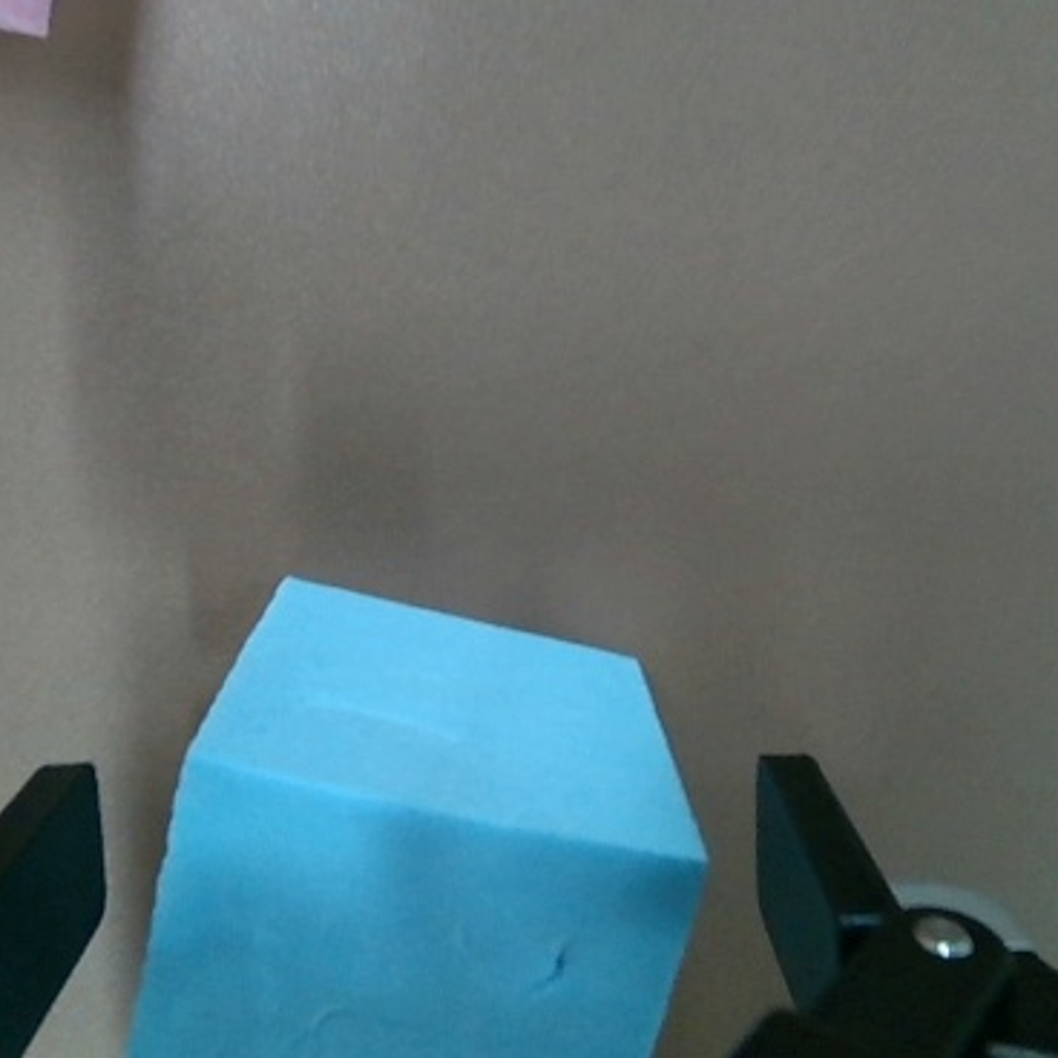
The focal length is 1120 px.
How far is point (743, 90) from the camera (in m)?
0.172
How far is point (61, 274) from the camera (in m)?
0.175
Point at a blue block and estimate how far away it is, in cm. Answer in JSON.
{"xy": [435, 855], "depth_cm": 12.3}
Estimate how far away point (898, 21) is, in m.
0.171
